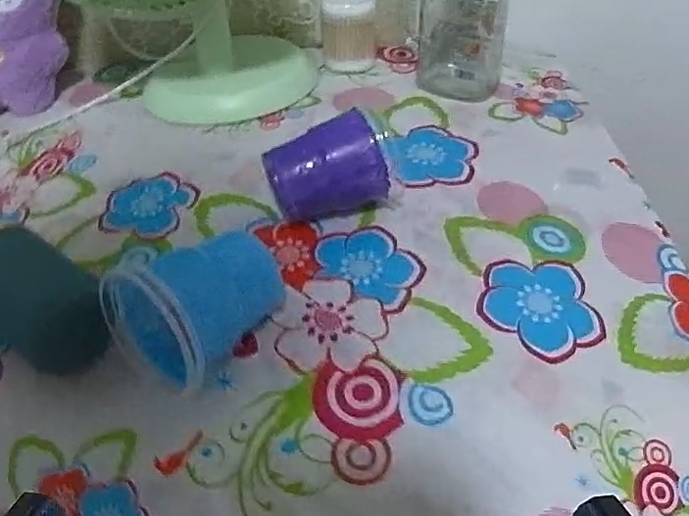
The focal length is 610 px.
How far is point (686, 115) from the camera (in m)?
0.67
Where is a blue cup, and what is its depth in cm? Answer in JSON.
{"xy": [196, 299], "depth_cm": 29.2}
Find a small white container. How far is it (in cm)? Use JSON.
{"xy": [350, 32], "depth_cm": 54.7}
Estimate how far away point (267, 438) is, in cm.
30.5
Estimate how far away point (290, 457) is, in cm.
29.7
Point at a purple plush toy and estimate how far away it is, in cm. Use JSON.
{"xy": [5, 29], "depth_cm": 50.7}
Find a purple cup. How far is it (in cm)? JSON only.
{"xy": [328, 166], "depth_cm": 37.9}
